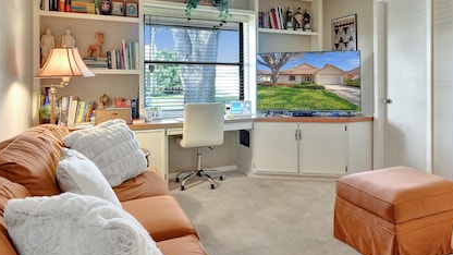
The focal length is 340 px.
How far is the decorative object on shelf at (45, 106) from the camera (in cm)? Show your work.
Endpoints: (43, 87), (44, 124)
Physical size ≈ 34.8 cm
Size in pixels = √((44 − 43)² + (124 − 87)²) = 37 px
Distance = focal length × physical size ÷ size in pixels = 340 × 34.8 ÷ 37 = 319.8 cm
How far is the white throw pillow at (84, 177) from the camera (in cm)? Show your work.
Endpoints: (60, 148), (120, 206)
Physical size ≈ 35.7 cm
Size in pixels = √((120 − 60)² + (206 − 148)²) = 83 px
Distance = focal length × physical size ÷ size in pixels = 340 × 35.7 ÷ 83 = 146.2 cm
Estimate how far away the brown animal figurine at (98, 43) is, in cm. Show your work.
Endpoints: (98, 31), (94, 57)
Physical size ≈ 28.3 cm
Size in pixels = √((98 − 94)² + (57 − 31)²) = 26 px
Distance = focal length × physical size ÷ size in pixels = 340 × 28.3 ÷ 26 = 370.1 cm
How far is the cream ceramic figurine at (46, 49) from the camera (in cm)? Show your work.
Endpoints: (49, 28), (41, 66)
Physical size ≈ 39.7 cm
Size in pixels = √((49 − 41)² + (66 − 28)²) = 39 px
Distance = focal length × physical size ÷ size in pixels = 340 × 39.7 ÷ 39 = 346.1 cm
